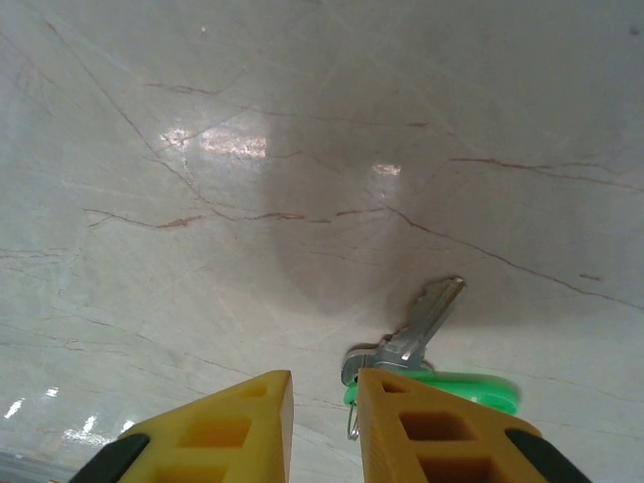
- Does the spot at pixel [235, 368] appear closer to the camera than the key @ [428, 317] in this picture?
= no
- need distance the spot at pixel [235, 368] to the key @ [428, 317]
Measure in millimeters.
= 68
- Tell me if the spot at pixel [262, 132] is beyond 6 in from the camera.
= no
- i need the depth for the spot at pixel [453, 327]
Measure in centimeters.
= 9.5
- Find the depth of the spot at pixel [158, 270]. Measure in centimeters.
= 10.1
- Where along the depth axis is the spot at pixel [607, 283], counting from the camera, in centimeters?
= 7.8
